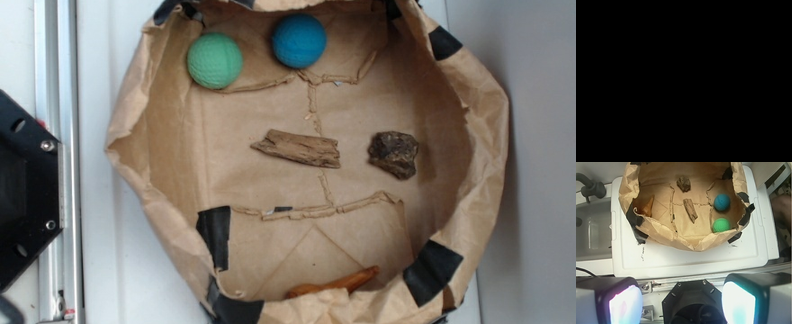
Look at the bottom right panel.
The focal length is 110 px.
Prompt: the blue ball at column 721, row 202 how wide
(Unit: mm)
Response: ~39 millimeters

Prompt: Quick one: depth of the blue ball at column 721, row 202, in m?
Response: ~0.271 meters

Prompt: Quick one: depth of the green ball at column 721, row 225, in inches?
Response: ~9.9 inches

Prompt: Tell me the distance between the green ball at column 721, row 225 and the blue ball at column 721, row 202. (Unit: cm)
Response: ~6.3 centimeters

